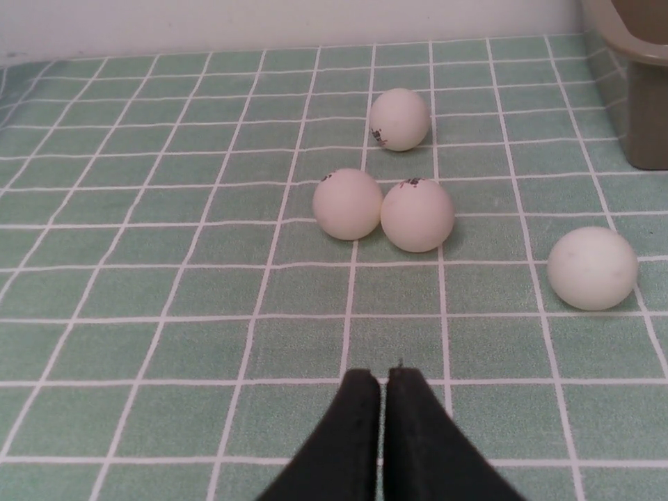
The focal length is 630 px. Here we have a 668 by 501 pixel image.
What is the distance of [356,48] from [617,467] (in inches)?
14.81

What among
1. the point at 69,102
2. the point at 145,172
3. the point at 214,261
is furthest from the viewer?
the point at 69,102

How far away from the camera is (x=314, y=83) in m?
0.470

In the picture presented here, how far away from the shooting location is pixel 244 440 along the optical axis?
0.853 ft

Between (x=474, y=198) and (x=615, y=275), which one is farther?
(x=474, y=198)

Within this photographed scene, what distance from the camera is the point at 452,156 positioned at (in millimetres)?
387

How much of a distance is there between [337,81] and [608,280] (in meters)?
0.270

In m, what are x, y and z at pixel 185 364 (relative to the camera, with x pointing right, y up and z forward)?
(-0.068, -0.052, 0.292)

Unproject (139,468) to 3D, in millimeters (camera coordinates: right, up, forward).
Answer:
(-78, -87, 256)

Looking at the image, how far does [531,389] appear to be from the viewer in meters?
0.262

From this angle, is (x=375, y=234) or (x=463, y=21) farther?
(x=463, y=21)

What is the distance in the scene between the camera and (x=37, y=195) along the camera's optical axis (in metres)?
0.398

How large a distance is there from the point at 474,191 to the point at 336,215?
89 mm

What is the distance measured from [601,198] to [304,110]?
0.209 meters

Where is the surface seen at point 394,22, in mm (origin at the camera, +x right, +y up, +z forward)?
(48, 181, 501)

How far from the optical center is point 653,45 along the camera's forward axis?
0.295m

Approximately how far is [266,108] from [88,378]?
0.763ft

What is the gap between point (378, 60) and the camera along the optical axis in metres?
0.488

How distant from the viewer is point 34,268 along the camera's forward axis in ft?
1.146

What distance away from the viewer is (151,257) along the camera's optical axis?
1.140 ft

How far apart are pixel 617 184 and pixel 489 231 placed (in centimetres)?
8.4

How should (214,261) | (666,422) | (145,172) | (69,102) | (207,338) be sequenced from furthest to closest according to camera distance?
(69,102) > (145,172) > (214,261) > (207,338) > (666,422)

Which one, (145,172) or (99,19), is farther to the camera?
(99,19)
